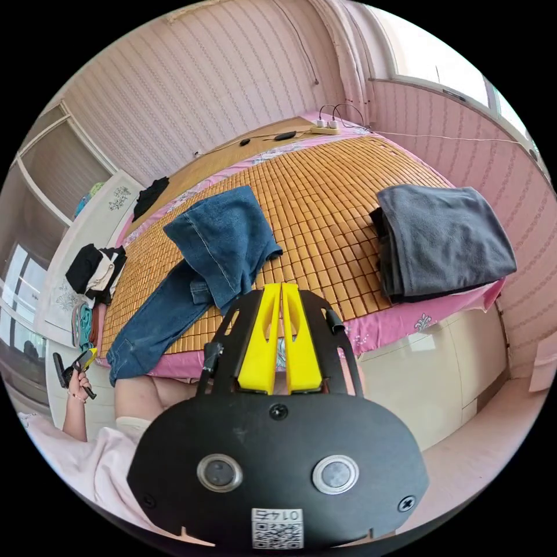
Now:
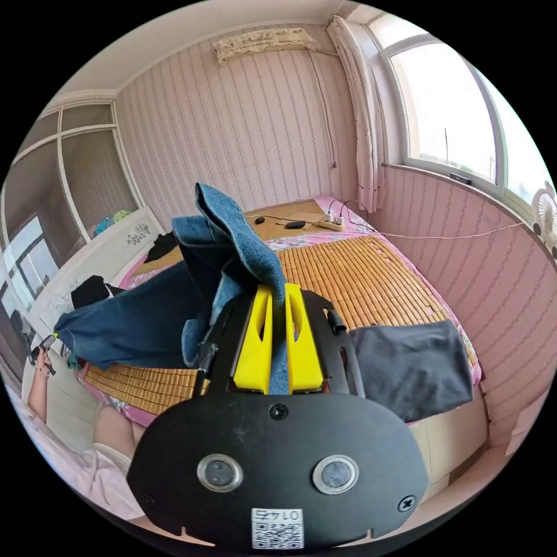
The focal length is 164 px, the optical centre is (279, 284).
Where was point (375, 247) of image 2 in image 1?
[377, 144]
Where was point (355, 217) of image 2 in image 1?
[349, 124]
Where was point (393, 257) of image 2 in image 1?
[398, 152]
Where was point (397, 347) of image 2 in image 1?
[433, 201]
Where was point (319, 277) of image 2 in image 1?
[324, 168]
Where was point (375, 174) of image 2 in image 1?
[363, 87]
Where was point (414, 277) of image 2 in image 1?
[422, 166]
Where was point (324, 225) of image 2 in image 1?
[317, 131]
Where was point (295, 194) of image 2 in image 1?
[277, 112]
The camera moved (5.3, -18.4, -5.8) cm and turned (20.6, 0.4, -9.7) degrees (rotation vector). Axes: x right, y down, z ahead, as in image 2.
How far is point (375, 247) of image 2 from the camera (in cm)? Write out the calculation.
In image 1: (377, 144)
Lens distortion: too large to triangulate
Estimated depth ≈ 86.2 cm
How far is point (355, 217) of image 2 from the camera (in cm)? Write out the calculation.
In image 1: (349, 124)
Lens distortion: too large to triangulate
Estimated depth ≈ 120.6 cm
